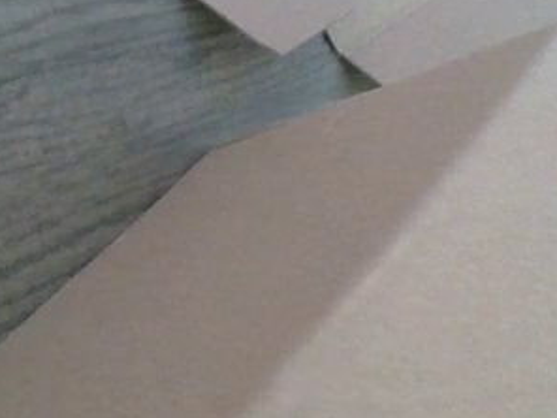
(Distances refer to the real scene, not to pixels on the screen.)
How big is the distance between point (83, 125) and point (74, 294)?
7.9 centimetres

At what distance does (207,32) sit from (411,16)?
0.125 meters

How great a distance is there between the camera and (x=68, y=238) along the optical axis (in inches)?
11.62

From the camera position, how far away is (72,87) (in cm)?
30.6

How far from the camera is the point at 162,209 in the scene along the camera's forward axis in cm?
28.6

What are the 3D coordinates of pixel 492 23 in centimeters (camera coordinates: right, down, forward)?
(11.6, -10.1, 42.5)

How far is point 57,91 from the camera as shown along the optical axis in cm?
30.2

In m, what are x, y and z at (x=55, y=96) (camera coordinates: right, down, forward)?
(-0.092, -0.046, 0.302)

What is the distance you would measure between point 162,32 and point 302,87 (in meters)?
0.075

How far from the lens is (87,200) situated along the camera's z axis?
0.302 meters

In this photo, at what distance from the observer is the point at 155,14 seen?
332 mm

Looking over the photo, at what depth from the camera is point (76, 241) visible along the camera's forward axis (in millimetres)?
296

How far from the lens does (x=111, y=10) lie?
1.053 ft

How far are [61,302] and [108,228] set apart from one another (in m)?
0.047

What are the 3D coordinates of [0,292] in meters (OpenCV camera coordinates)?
(-0.108, 0.033, 0.277)

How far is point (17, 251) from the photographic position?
0.929 ft
